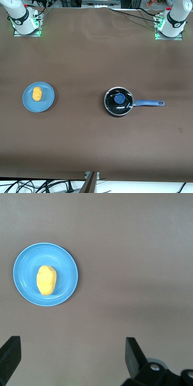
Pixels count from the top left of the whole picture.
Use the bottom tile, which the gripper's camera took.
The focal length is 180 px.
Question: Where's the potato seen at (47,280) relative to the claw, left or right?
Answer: left

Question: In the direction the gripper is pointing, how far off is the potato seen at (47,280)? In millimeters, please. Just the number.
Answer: 359

